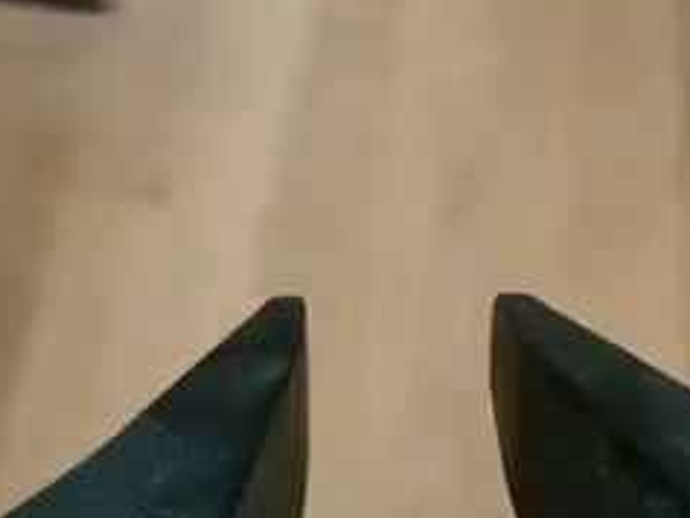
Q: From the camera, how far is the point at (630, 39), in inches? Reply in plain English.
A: The estimated depth of the point at (630, 39) from the camera is 18.2 in.
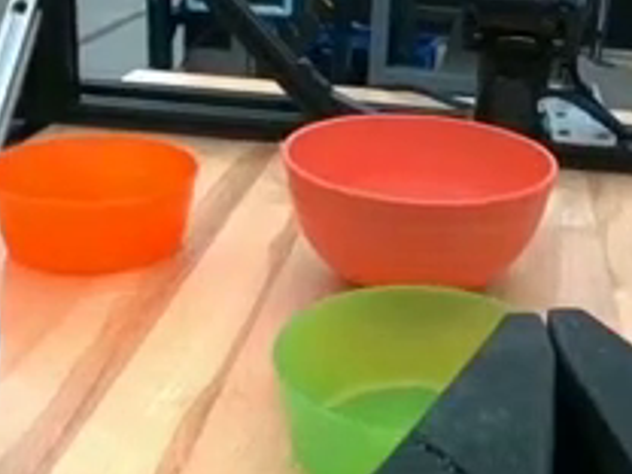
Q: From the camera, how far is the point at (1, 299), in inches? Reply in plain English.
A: The estimated depth of the point at (1, 299) from the camera is 20.2 in.
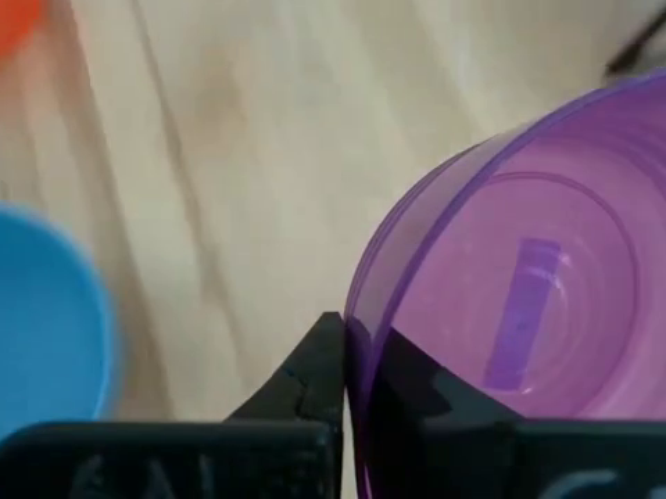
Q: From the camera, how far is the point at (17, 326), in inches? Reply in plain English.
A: The estimated depth of the point at (17, 326) from the camera is 9.4 in.
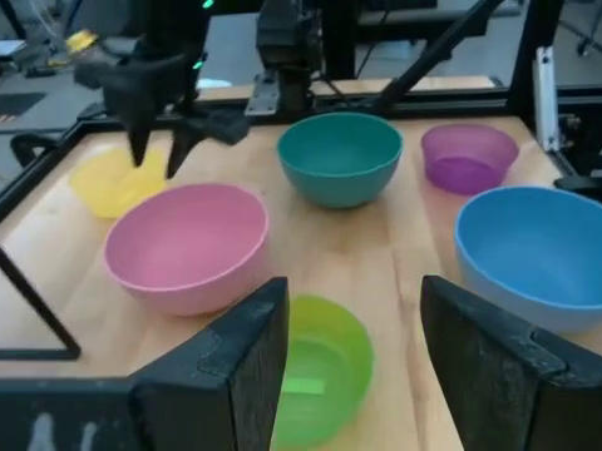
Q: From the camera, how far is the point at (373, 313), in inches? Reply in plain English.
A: The estimated depth of the point at (373, 313) from the camera is 14.4 in.
